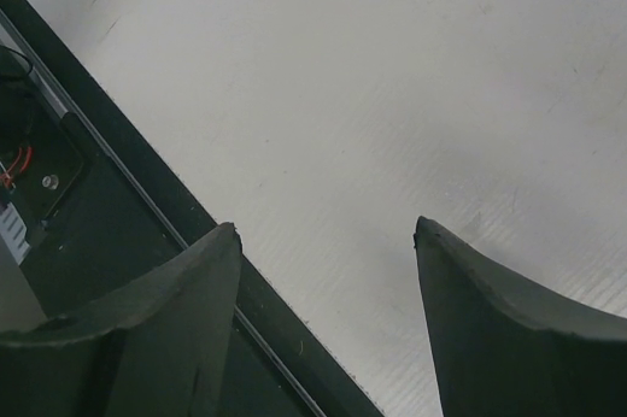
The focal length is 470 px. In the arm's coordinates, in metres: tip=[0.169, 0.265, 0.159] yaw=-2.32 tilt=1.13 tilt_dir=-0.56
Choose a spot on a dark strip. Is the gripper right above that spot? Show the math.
Dark strip: at (337, 394)
Going straight down, the gripper lands at: (423, 251)
Gap right in the image ≈ -0.058 m
Gap up in the image ≈ -0.086 m
Image right, in the arm's axes = (cos(yaw), sin(yaw)) = (cos(-2.32), sin(-2.32)) = (-0.681, -0.732)
Image up, in the arm's axes = (-sin(yaw), cos(yaw)) = (0.732, -0.681)
Move = gap right * image right + gap up * image up = -0.058 * (-0.681, -0.732) + (-0.086) * (0.732, -0.681) = (-0.023, 0.101) m
Goal = tip + move = (0.169, 0.265) + (-0.023, 0.101) = (0.146, 0.366) m
Length of the move = sqrt((-0.023)^2 + 0.101^2) = 0.104 m
Lined up (within 0.02 m)? 0.104 >= 0.02, so no
